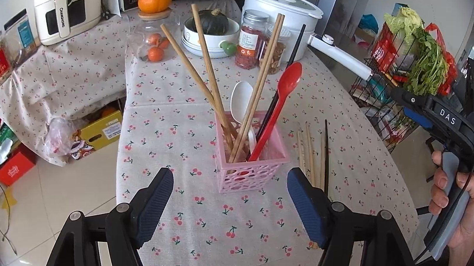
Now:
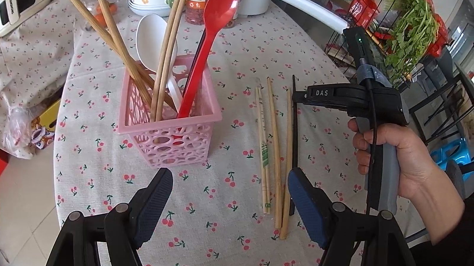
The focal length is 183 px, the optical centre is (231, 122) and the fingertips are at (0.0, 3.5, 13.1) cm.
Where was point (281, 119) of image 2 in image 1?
[317, 158]
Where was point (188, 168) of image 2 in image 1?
[248, 194]
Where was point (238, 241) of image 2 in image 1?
[282, 249]
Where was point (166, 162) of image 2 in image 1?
[233, 188]
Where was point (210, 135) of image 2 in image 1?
[275, 171]
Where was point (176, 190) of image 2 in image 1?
[238, 210]
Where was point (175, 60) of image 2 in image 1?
[253, 114]
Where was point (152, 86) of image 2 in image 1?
[234, 132]
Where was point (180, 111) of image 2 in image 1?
[253, 152]
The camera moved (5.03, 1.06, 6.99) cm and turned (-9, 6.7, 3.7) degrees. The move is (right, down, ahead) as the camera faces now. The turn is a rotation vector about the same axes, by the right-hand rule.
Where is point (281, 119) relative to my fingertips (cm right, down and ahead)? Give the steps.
In image 1: (317, 158)
Lens distortion: too large to triangulate
Estimated depth ≈ 27.1 cm
Right of the camera ≈ 7.7 cm
Down from the camera ≈ -0.4 cm
From the fingertips = (right, down, depth) − fingertips = (7.7, -0.4, 27.1) − (0.0, 3.5, 13.1) = (7.7, -3.9, 14.0) cm
Would the fingertips close on that exact spot? no
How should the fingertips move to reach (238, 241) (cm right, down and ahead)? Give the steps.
In image 1: (282, 249)
Lens distortion: too large to triangulate
Estimated depth ≈ 17.1 cm
Right of the camera ≈ 0.7 cm
Down from the camera ≈ 13.2 cm
From the fingertips = (right, down, depth) − fingertips = (0.7, 13.2, 17.1) − (0.0, 3.5, 13.1) = (0.7, 9.7, 4.0) cm
Would the fingertips close on that exact spot? no
